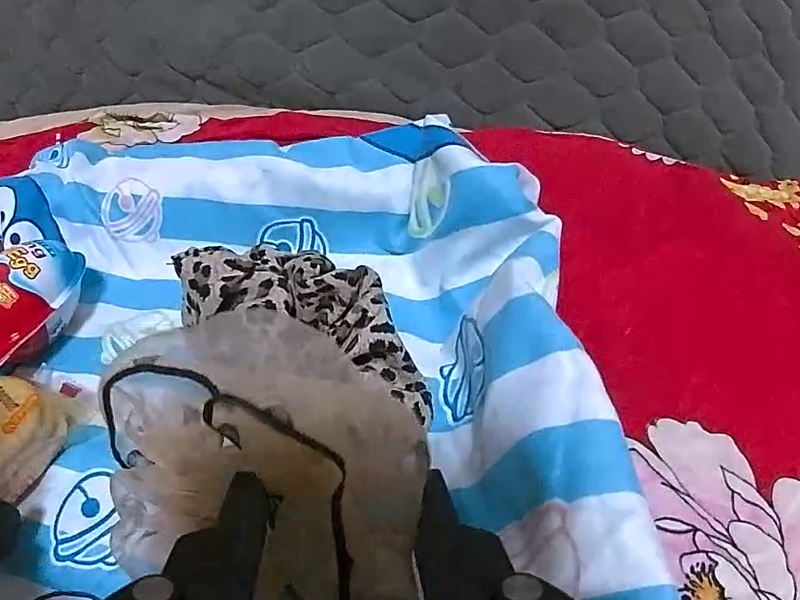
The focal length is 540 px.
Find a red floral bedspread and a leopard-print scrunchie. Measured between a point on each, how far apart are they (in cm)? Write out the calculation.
Red floral bedspread: pixel (741, 306), depth ≈ 21.3 cm
Leopard-print scrunchie: pixel (302, 282), depth ≈ 18.4 cm
Gap in the image plane ≈ 21.1 cm
Depth gap = 21.3 - 18.4 = 2.9 cm
Total distance = √(gap in the image plane² + depth gap²) = √(21.1² + 2.9²) = 21.3 cm
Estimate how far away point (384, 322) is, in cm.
17.8
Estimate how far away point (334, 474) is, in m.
0.114
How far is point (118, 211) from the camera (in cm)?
25.7
